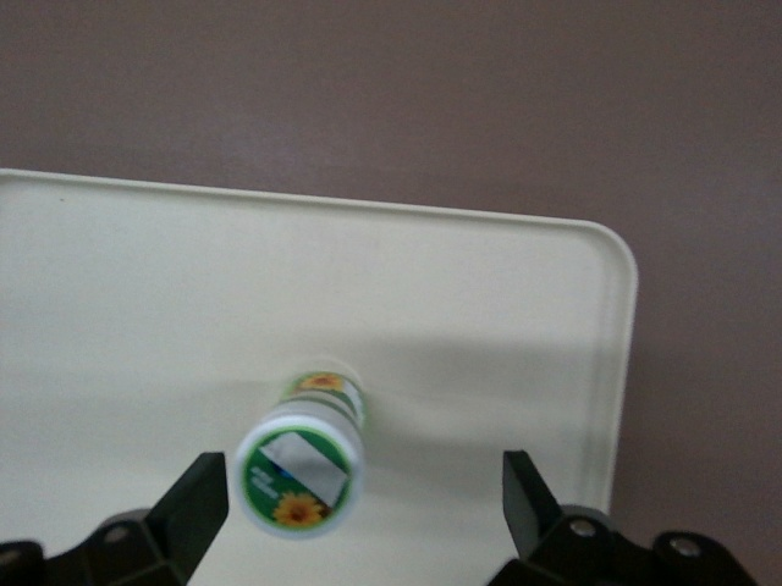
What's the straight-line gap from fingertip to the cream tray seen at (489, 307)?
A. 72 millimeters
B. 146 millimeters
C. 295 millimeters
B

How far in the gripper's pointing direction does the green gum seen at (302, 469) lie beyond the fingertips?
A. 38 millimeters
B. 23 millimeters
B

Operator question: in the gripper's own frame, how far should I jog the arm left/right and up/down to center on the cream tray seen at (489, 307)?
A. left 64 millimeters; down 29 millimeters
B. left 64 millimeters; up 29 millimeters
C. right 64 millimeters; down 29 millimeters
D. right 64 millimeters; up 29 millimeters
D

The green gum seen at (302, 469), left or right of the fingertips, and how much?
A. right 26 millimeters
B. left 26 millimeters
B

